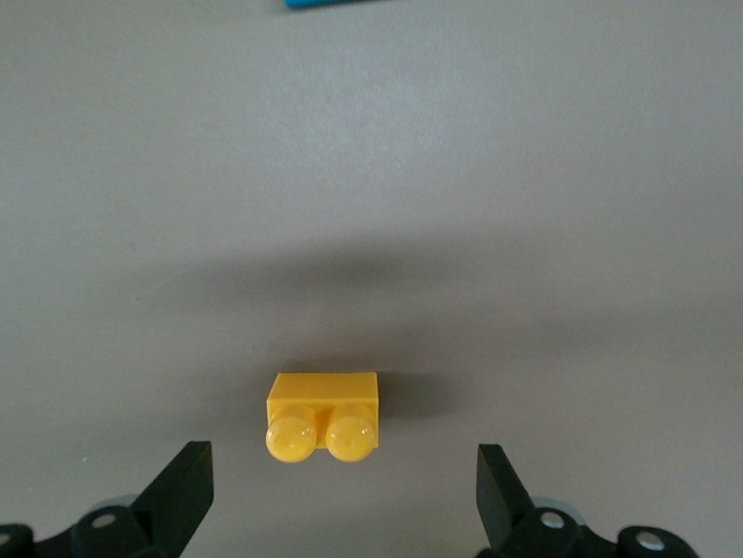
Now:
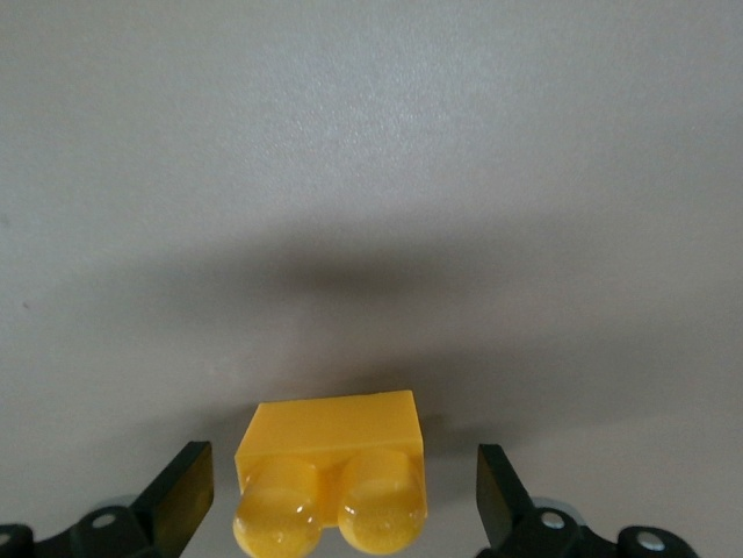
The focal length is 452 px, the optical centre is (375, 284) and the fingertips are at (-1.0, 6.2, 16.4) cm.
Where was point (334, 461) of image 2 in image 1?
[325, 408]
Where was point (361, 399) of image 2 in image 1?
[344, 375]
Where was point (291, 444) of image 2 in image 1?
[300, 397]
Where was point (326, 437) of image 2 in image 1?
[322, 394]
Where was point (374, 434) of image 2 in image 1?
[350, 395]
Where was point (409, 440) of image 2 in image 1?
[370, 399]
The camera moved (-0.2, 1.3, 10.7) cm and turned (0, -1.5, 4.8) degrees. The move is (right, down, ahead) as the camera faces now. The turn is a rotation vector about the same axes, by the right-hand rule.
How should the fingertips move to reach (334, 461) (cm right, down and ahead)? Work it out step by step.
Match in image 1: (325, 408)
Lens distortion: small
Corrected for the turn = (325, 408) rotated by (0, 1.5, -4.8) degrees = (347, 411)
Parallax in y = 411 − 461 = -50 px
Pixels from centre = 411 − 284 = 127 px
Depth = (focal length × move down − pixels from centre × move ahead) / parallax = (452 × 1.3 − 127 × 10.7) / (-50) = (587.6 − 1358.9) / (-50) = -771.3 / (-50) = 15.4 cm
Right of the camera = (x − centre x) × depth / focal length = (334 − 375) × 15.4 / 452 = -1.4 cm
Down from the camera = (y − centre y) × depth / focal length = (461 − 284) × 15.4 / 452 = 6.0 cm
Offset = (right, down, depth) − fingertips = (-1.4, 6.0, 15.4) − (-1.0, 6.2, 16.4) = (-0.4, -0.2, -1.0) cm
If I closed now, would that point be between the fingertips? yes
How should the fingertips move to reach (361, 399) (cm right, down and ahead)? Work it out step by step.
Match in image 1: (344, 375)
Lens distortion: small
Corrected for the turn = (344, 375) rotated by (0, 1.5, -4.8) degrees = (364, 377)
Parallax in y = 377 − 399 = -22 px
Pixels from centre = 377 − 284 = 93 px
Depth = (focal length × move down − pixels from centre × move ahead) / parallax = (452 × 1.3 − 93 × 10.7) / (-22) = (587.6 − 995.1) / (-22) = -407.5 / (-22) = 18.5 cm
Right of the camera = (x − centre x) × depth / focal length = (361 − 375) × 18.5 / 452 = -0.6 cm
Down from the camera = (y − centre y) × depth / focal length = (399 − 284) × 18.5 / 452 = 4.7 cm
Offset = (right, down, depth) − fingertips = (-0.6, 4.7, 18.5) − (-1.0, 6.2, 16.4) = (0.4, -1.5, 2.1) cm
If I closed now, would that point be between the fingertips? no
